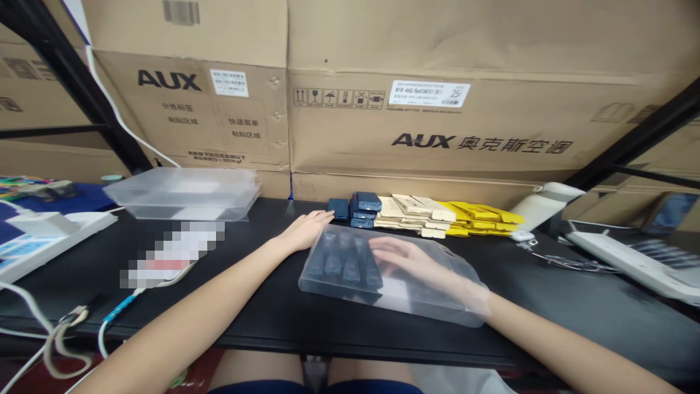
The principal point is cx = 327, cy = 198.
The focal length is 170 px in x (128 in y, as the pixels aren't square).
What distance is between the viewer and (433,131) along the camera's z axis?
370mm

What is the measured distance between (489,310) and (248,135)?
573 mm

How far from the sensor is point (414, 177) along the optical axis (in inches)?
17.96

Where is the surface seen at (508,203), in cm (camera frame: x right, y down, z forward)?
(52.7, 2.0, 50.1)

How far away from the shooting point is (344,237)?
32.1cm

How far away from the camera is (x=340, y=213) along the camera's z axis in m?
0.435

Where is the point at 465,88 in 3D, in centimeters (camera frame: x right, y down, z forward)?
(26.0, -27.3, 32.4)

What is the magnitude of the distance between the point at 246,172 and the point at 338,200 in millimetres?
263

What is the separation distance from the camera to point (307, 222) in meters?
0.362

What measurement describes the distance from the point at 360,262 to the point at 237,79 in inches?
19.24

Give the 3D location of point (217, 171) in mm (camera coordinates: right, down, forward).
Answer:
(-281, -90, 438)

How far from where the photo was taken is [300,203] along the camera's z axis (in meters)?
0.550

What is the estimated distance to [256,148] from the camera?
0.424m

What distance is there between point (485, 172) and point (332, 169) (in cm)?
38.8

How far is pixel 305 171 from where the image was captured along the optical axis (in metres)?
0.465

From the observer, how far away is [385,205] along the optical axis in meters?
0.449
